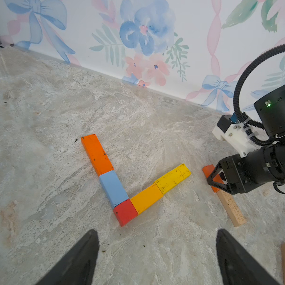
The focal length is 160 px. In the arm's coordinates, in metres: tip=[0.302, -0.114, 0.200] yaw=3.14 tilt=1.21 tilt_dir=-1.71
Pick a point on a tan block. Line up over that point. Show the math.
Tan block: pixel (230, 207)
Going straight down, the gripper lands at: (114, 270)
Gap right in the picture ≈ 0.227 m
Gap up in the picture ≈ 0.107 m
Picture right, in the arm's axes = (cos(yaw), sin(yaw)) = (cos(3.14), sin(3.14)) = (-1.000, 0.002)
Picture up, in the arm's axes = (-sin(yaw), cos(yaw)) = (-0.002, -1.000)
Move = gap right × picture right + gap up × picture up = 0.227 × (-1.000, 0.002) + 0.107 × (-0.002, -1.000) = (-0.227, -0.107) m
Goal = tip + move = (0.302, -0.114) + (-0.227, -0.107) = (0.075, -0.221) m
Distance to move = √((-0.227)² + (-0.107)²) = 0.251 m
Lined up before the move (within 0.02 m)? 0.251 ≥ 0.02, so no
